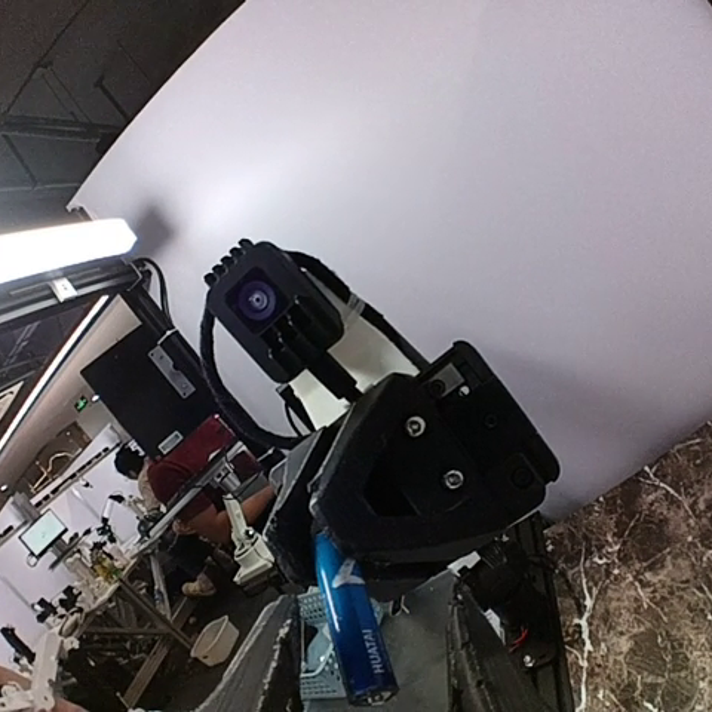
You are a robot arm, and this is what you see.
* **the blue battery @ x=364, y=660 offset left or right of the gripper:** left by 0.002 m
